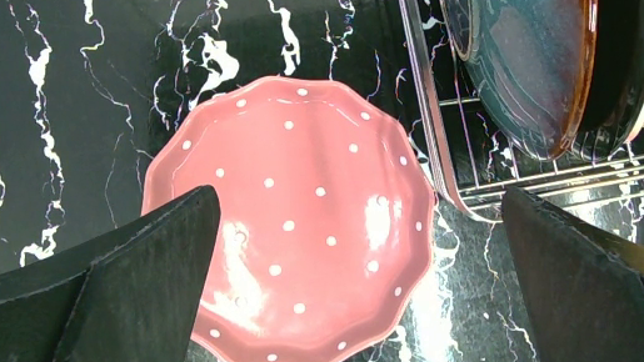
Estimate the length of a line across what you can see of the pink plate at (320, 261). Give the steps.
Physical size ≈ 19.3 cm
Edge pixels: (242, 89), (348, 354)
Size in pixels = √((348 - 242)² + (354 - 89)²) = 285 px
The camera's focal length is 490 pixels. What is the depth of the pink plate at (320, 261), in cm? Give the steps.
Depth = focal length × physical size / size in pixels = 490 × 19.3 / 285 = 33.2 cm
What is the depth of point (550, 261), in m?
0.11
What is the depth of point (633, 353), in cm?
7.8
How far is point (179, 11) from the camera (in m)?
0.36
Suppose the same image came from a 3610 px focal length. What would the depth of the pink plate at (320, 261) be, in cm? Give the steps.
Depth = focal length × physical size / size in pixels = 3610 × 19.3 / 285 = 244.5 cm
